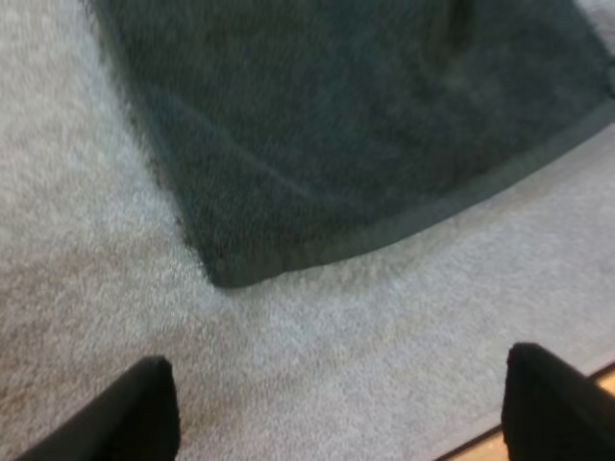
Find the depth of the looped white mat located at (86, 250). (Unit: cm)
26.1 centimeters.
In the actual world, the looped white mat located at (86, 250) is how far from the spot at (255, 67), in cm?
12.3 centimeters.
Farther one, the spot at (174, 365) or the spread towel located at (365, 124)?
The spread towel located at (365, 124).
I want to know how far the spot at (255, 67) is from the camera. (Unit: cm)
30.0 centimeters.
